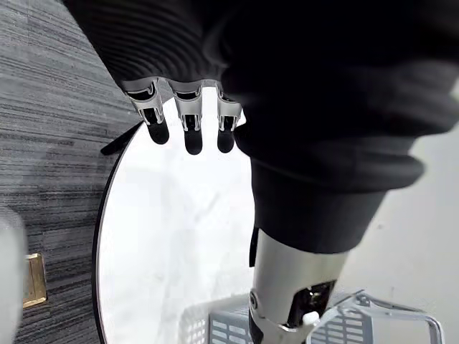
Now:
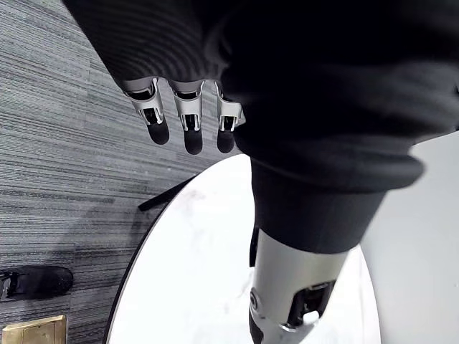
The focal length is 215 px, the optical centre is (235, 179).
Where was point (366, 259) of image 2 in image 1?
hidden
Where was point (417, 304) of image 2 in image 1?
hidden
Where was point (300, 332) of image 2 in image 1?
on the gripper
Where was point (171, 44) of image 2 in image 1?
on the gripper
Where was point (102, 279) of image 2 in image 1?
[73, 220]
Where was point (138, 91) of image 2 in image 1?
on the gripper
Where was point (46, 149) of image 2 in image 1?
out of view
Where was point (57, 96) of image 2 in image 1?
out of view
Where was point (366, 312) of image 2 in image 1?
hidden
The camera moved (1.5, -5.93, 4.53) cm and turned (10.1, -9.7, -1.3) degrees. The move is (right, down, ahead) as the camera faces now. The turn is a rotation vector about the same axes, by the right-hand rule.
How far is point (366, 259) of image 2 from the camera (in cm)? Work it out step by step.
Match in image 1: hidden, so can't triangulate
Depth by eye ≈ 64.1 cm
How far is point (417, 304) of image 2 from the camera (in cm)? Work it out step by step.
Match in image 1: hidden, so can't triangulate
Depth by eye ≈ 61.7 cm
